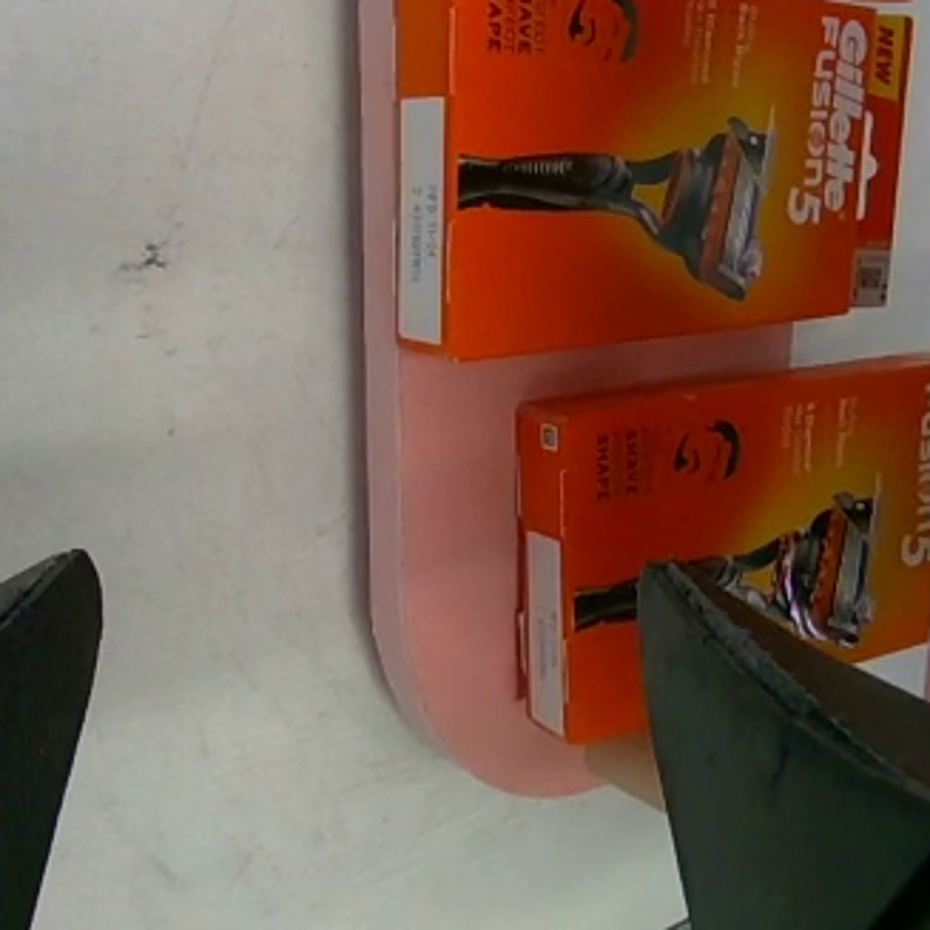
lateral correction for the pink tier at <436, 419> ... right
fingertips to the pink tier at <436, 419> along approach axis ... 4.9 inches
